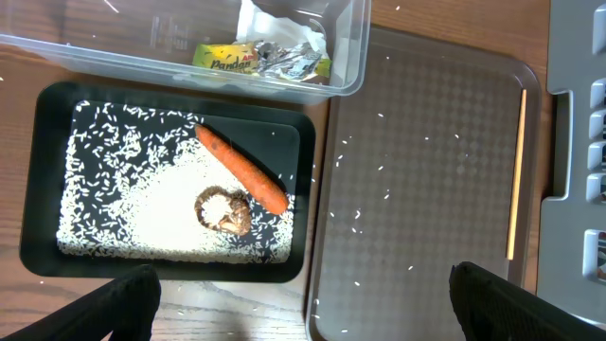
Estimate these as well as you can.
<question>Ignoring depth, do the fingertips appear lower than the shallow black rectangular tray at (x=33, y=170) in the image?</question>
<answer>Yes.</answer>
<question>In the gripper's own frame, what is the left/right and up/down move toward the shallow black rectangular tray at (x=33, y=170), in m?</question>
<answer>Left 0.271 metres, down 0.061 metres.</answer>
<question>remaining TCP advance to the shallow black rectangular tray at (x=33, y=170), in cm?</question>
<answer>Approximately 20.1 centimetres.</answer>
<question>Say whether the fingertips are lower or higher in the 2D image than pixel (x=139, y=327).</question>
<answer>Higher.</answer>
